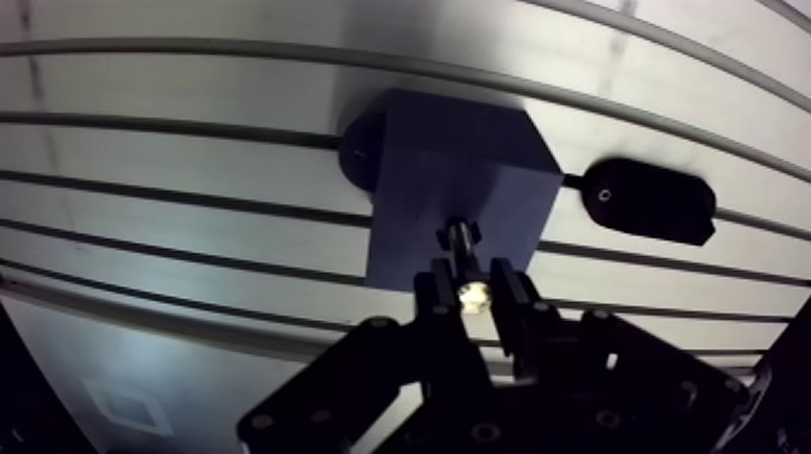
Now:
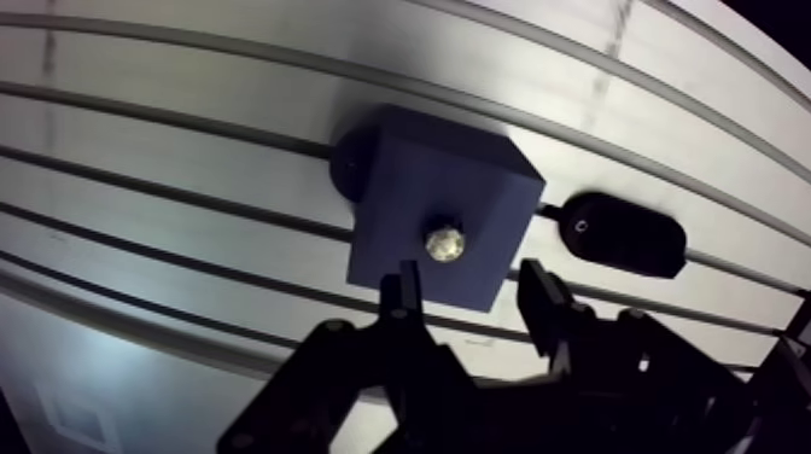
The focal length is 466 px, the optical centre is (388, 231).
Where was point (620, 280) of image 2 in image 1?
[647, 246]
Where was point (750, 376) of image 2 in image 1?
[782, 324]
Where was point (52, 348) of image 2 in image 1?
[92, 349]
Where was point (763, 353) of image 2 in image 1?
[798, 303]
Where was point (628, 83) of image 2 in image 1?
[646, 41]
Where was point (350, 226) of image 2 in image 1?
[368, 212]
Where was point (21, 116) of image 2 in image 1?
[22, 141]
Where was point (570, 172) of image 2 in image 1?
[589, 139]
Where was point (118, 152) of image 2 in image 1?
[124, 164]
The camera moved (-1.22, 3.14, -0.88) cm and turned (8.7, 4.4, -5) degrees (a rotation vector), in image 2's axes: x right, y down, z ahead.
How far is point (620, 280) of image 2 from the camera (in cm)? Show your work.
Match in image 1: (647, 246)
Lens distortion: too large to triangulate
Depth: about 30.5 cm
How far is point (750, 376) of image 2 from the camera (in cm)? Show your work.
Match in image 1: (782, 324)
Lens distortion: too large to triangulate
Depth: about 36.9 cm
